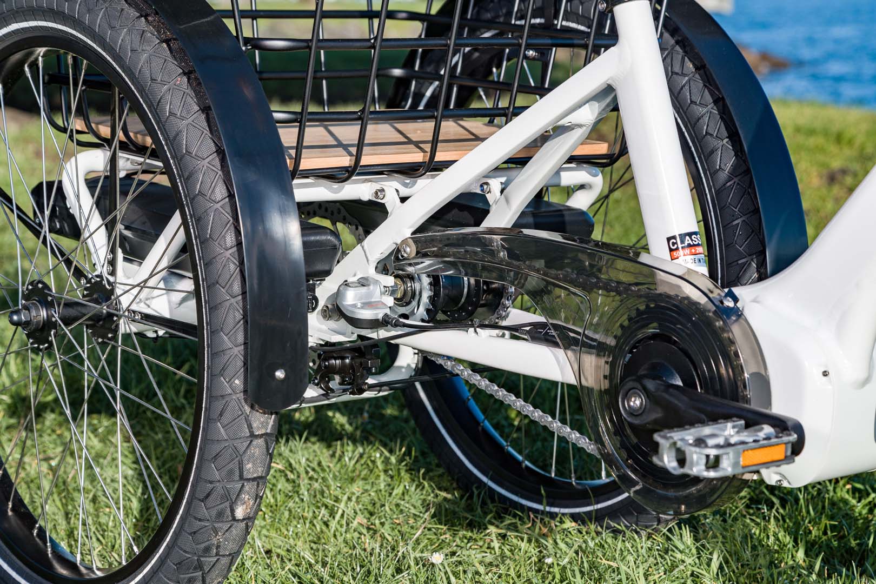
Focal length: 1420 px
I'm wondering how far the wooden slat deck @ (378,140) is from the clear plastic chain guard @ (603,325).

0.4 metres.

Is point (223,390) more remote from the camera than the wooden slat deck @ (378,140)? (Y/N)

N.

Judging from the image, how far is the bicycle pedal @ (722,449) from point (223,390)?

0.5 metres.

